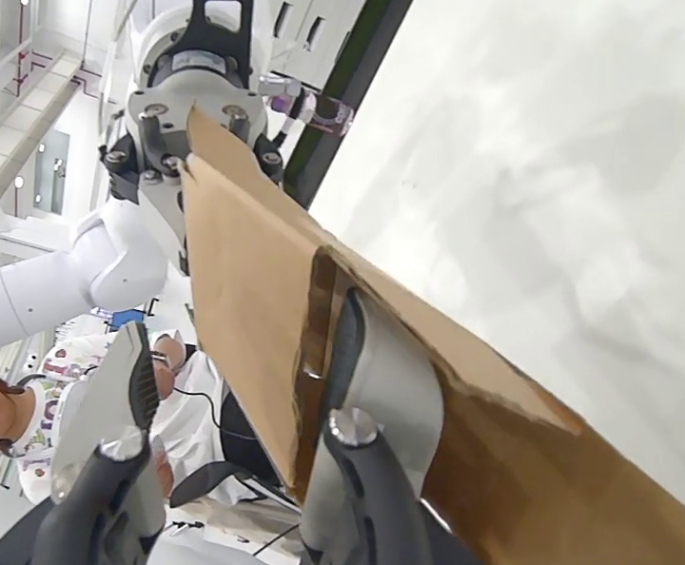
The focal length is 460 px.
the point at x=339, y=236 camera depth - 572 millimeters
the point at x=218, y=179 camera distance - 127 millimeters
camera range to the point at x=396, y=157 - 486 millimeters
